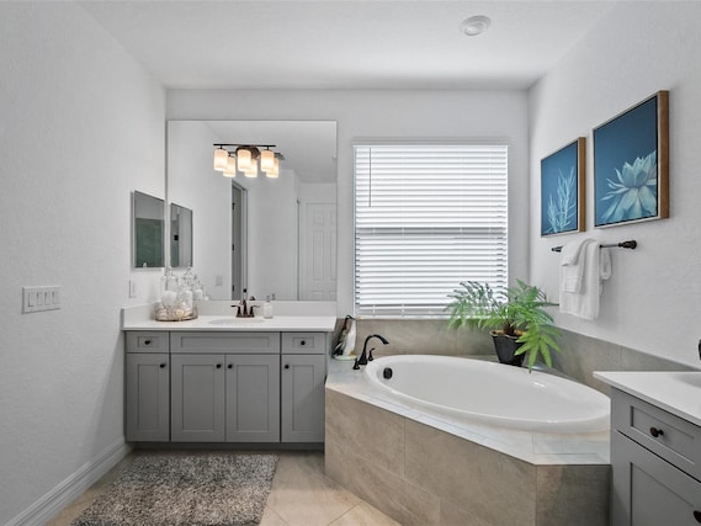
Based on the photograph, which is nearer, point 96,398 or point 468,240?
point 96,398

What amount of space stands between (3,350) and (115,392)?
2.97 ft

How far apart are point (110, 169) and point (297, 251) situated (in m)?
1.27

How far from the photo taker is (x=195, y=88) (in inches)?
119

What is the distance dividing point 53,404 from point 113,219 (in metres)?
1.03

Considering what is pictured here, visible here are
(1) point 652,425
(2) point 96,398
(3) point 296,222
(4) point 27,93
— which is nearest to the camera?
(1) point 652,425

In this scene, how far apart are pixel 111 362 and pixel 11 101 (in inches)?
56.4

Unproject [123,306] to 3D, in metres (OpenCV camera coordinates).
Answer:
(-1.39, 0.26, 2.50)

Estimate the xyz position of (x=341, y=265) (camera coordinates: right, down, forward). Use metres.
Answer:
(-0.06, 0.02, 3.04)

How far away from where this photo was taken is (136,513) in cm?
193

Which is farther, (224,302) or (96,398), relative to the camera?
(224,302)

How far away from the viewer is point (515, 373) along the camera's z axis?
8.21 ft

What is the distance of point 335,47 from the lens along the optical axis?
2429 mm

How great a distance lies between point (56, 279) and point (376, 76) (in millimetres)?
2248

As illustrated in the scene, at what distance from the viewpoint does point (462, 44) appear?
2.40 m

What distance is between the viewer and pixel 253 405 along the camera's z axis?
8.23 ft

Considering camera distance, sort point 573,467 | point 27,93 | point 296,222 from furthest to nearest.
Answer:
1. point 296,222
2. point 27,93
3. point 573,467

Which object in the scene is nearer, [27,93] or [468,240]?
[27,93]

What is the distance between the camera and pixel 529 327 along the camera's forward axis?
8.10ft

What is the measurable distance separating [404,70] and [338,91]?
0.55 m

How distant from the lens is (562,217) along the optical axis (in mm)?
2502

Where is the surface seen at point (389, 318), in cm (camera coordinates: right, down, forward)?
(29, 41, 302)

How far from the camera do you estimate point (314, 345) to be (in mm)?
2519
